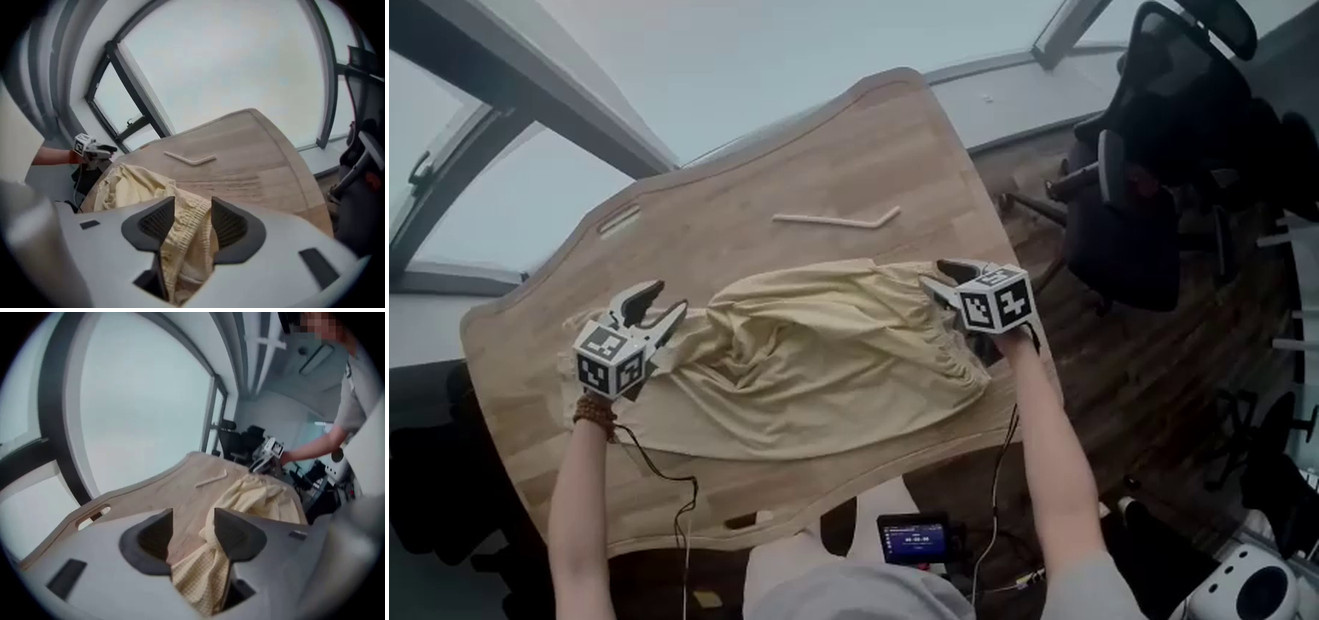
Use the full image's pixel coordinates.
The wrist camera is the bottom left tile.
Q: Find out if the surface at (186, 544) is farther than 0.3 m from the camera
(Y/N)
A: N.
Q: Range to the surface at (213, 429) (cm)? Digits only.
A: 188.0
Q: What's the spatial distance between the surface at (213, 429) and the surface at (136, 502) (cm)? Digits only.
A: 196.4
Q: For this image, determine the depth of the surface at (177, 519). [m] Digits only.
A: 0.214
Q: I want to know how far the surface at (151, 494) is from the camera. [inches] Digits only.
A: 10.7
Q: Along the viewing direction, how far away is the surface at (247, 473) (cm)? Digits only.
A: 49.5
